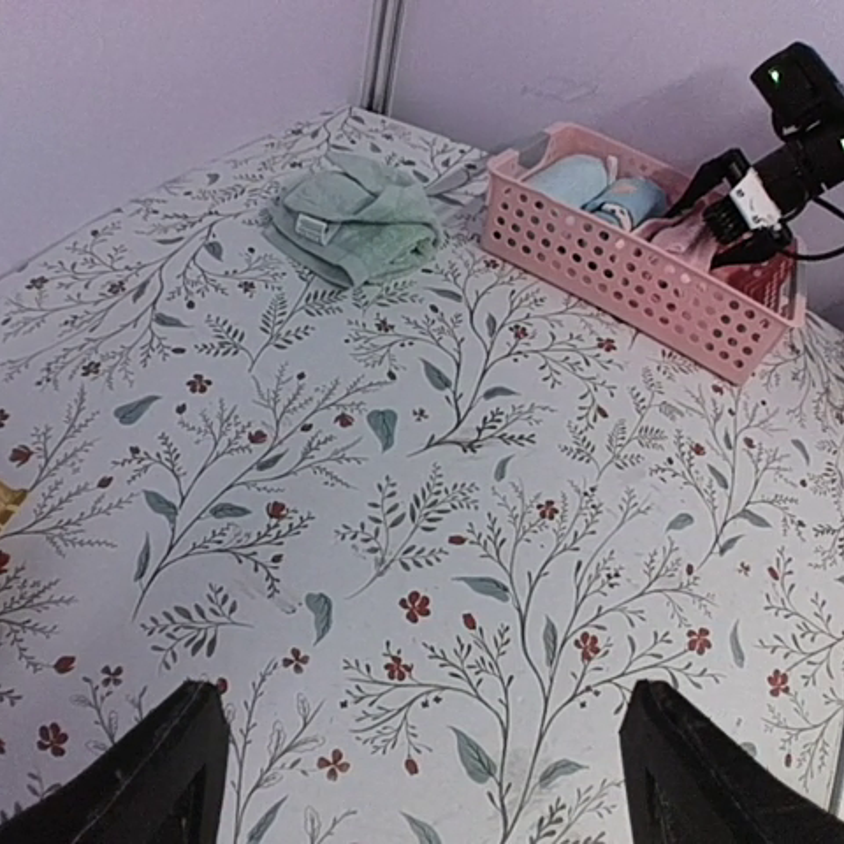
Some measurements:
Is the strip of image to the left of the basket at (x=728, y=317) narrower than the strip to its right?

No.

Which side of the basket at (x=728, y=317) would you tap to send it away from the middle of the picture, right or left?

Left.

